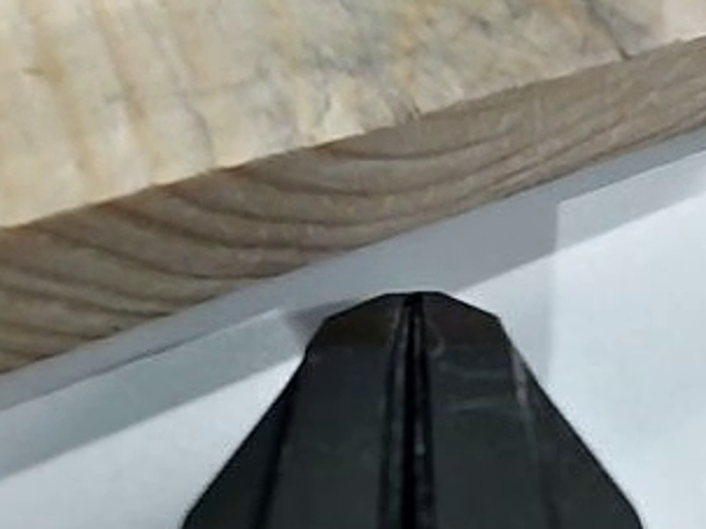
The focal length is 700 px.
The spot at (x=92, y=376) is at a depth of 0.08 m.
Comparing the spot at (x=75, y=227) and the spot at (x=206, y=313), the more distant object is the spot at (x=206, y=313).
Of the spot at (x=264, y=306) and the spot at (x=99, y=222), the one farther from the camera is the spot at (x=264, y=306).
The picture puts the spot at (x=320, y=271) at a depth of 0.10 m.
The distance from the camera to the spot at (x=220, y=427) is 0.08 m.
